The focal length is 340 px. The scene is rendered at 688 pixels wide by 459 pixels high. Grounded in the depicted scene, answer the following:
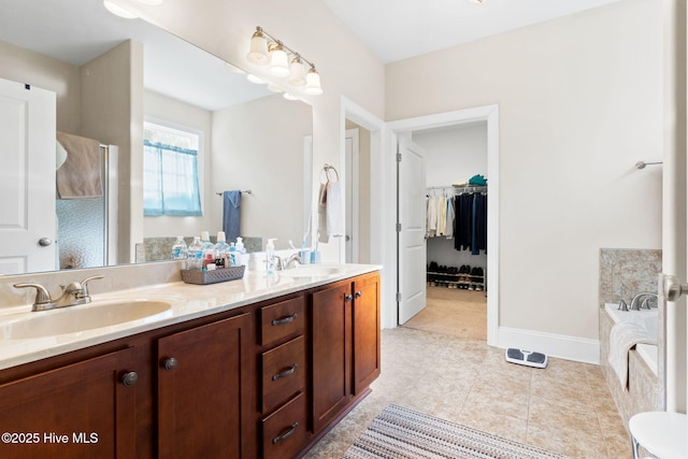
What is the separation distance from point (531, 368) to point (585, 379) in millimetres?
333

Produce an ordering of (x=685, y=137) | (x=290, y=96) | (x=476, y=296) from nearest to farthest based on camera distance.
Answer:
(x=685, y=137), (x=290, y=96), (x=476, y=296)

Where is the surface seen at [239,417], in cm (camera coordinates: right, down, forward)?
(-36, 65, 117)

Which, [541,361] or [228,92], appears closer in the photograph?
[228,92]

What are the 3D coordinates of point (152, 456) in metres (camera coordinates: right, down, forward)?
(-0.52, 0.62, 0.93)

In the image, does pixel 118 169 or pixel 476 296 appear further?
pixel 476 296

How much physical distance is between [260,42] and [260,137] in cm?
51

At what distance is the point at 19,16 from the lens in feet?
3.69

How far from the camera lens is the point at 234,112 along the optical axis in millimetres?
1896

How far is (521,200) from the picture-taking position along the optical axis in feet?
9.61

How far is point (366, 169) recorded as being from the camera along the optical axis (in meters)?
3.62

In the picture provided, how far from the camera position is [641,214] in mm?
2541

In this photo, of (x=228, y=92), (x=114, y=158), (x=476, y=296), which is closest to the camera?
(x=114, y=158)

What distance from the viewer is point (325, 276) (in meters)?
1.75

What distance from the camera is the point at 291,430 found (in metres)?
1.42

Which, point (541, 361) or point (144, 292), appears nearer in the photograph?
point (144, 292)

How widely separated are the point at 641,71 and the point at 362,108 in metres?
2.12

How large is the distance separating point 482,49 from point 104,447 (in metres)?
3.63

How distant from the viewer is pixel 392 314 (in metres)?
3.55

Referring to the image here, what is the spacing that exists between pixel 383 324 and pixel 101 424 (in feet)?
9.74

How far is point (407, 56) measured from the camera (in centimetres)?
340

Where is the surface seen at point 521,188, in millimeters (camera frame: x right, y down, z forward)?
(1534, -352, 2930)

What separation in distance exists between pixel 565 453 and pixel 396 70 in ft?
11.0
